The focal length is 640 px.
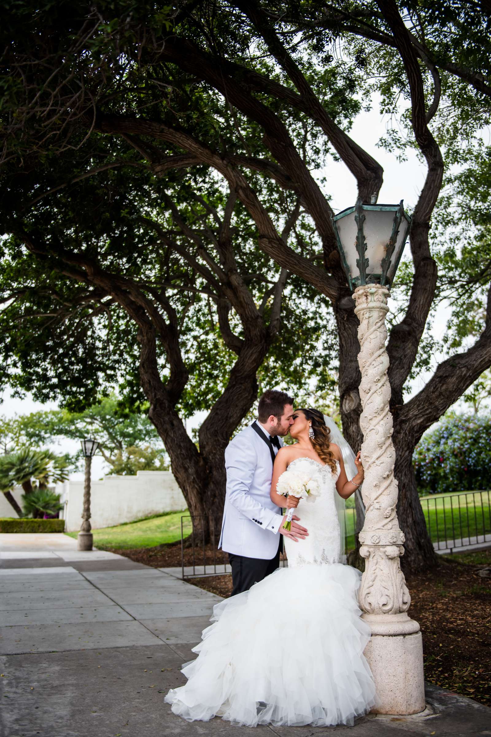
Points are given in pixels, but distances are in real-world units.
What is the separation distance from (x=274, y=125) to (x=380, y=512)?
6.87 meters

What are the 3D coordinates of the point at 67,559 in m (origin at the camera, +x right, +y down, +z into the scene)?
(-4.55, 4.87, 16.41)

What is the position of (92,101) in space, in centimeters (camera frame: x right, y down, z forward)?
(-166, -289, 697)

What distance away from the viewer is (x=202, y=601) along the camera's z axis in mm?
9570

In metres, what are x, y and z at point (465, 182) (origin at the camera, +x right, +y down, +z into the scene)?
(4.79, -4.03, 13.97)

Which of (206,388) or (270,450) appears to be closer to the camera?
(270,450)

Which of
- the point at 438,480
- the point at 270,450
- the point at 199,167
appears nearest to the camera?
the point at 270,450

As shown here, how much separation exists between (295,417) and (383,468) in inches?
32.2

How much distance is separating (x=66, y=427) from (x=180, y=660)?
52.3 m

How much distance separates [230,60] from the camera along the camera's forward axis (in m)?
10.3

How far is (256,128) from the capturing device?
12.8m

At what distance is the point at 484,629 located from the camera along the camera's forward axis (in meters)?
7.22

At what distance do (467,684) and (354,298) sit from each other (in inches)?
133

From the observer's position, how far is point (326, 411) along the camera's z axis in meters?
29.8

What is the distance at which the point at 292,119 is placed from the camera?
13.4 metres

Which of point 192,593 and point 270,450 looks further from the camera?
point 192,593

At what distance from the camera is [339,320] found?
32.7 ft

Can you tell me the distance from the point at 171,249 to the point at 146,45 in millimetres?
8971

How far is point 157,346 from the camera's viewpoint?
728 inches

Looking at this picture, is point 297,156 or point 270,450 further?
point 297,156

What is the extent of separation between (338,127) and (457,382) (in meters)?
4.38

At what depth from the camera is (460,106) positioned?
12.9 m

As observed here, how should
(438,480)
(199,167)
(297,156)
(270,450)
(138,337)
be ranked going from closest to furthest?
(270,450) < (297,156) < (199,167) < (138,337) < (438,480)
